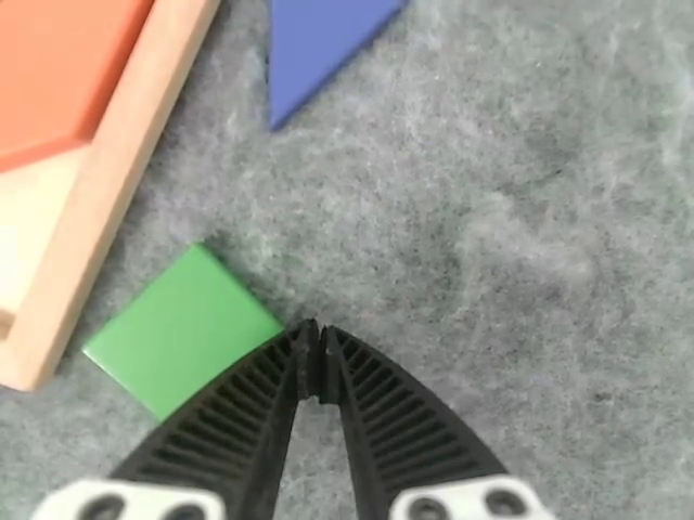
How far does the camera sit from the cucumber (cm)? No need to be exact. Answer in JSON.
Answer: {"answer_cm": null}
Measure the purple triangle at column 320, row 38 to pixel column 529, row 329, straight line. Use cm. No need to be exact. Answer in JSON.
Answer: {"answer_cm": 9}
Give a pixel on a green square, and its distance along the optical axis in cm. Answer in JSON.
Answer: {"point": [179, 342], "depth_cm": 11}
